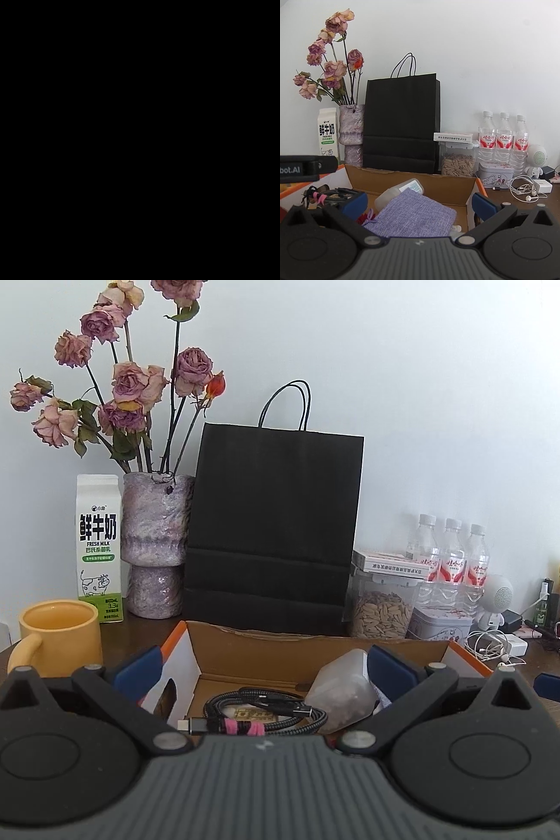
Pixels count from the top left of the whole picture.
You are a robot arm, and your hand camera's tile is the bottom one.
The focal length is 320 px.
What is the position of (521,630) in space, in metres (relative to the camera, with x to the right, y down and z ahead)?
(0.558, 0.158, 0.573)

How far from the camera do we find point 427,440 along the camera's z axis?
0.565 metres

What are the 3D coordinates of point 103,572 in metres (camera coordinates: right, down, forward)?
(-0.268, 0.018, 0.438)

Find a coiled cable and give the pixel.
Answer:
(263,713)

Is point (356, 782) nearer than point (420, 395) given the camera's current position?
Yes

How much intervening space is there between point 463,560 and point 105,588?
0.639 m

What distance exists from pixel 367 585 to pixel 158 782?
0.475 metres

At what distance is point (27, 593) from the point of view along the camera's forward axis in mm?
606

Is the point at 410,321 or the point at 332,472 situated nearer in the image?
the point at 332,472

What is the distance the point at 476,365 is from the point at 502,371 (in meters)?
0.084

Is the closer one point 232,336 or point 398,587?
point 398,587

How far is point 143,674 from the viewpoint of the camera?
0.368 feet

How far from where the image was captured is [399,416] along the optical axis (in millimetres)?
558

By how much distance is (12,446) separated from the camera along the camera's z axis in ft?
1.805

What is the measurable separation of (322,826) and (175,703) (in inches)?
10.12

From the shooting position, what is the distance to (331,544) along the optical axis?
0.479 m

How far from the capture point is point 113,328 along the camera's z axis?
0.301m

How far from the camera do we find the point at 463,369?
0.538 meters
